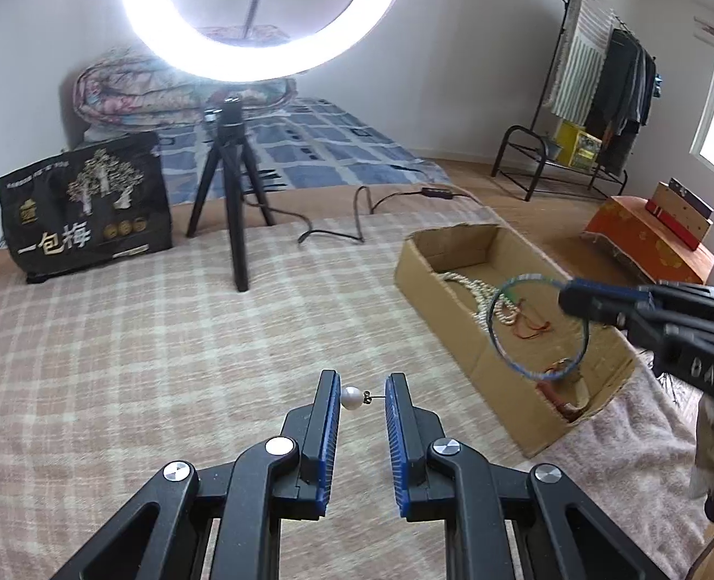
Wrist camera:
In this picture, how far from the camera is the checked blanket @ [141, 346] in inches? Say it as you would aloud.
Answer:
Ten inches.
Quick one: depth of the black tripod @ [234, 199] in inches? Say it as you would aloud.
Answer:
Thirteen inches.
How far does the camera sit from the open cardboard box @ [414, 269] in inches? Say it as you would aloud.
Answer:
Thirteen inches.
Depth of the clothes rack @ [604, 79] from the viewer in inches? Say it as you would aloud.
Answer:
Fifty-five inches.
how far is the black tripod @ [234, 199] from the black printed bag @ [87, 204] in real life
Measure in inches. Say it as you would aloud.
Answer:
Seven inches.
What's the camera's distance to the spot at pixel [513, 207] in inches? Say it as you would aloud.
Answer:
Sixty-one inches.
Which lies at a shorter distance from the camera: the spot at pixel [527, 202] or the black printed bag @ [87, 204]?
Answer:
The black printed bag @ [87, 204].
